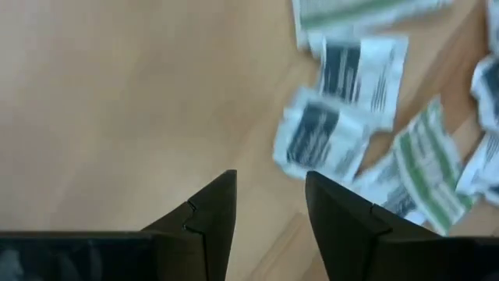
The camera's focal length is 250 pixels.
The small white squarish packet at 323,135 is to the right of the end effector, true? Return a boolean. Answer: True
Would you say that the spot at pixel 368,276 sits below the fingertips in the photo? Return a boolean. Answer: True
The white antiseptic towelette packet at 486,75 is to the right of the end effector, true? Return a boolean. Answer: True
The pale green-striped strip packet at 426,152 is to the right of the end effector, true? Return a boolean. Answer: True
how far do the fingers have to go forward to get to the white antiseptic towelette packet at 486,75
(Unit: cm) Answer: 5.3 centimetres
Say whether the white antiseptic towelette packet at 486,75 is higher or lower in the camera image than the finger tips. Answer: Higher
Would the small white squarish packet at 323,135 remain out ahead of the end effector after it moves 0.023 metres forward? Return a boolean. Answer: True
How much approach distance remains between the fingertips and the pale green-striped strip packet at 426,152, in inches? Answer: 1.8 inches
